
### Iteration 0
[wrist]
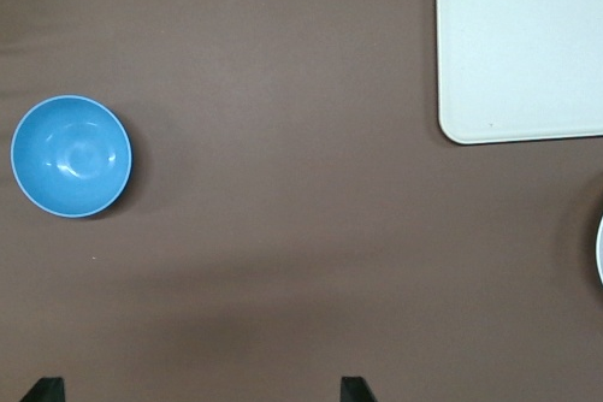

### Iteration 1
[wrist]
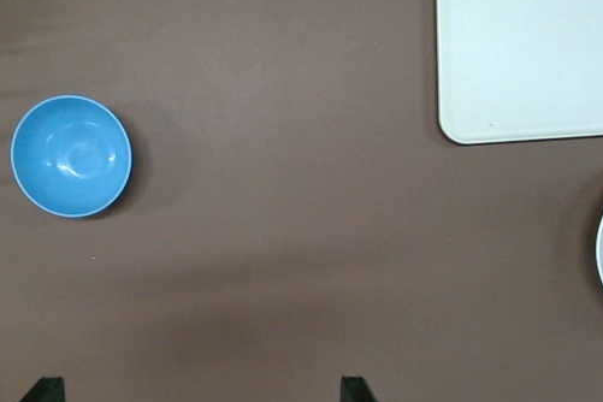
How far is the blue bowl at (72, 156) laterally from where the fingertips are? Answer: The sideways correction needed to align the end effector with the blue bowl at (72, 156) is 7.1 inches to the left.
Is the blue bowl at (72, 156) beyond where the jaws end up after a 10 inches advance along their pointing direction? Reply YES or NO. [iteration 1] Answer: YES
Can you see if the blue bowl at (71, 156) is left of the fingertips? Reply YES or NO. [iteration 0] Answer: YES
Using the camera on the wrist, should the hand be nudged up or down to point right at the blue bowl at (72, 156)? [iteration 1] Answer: For pointing at the blue bowl at (72, 156), the required shift in the wrist image is up.
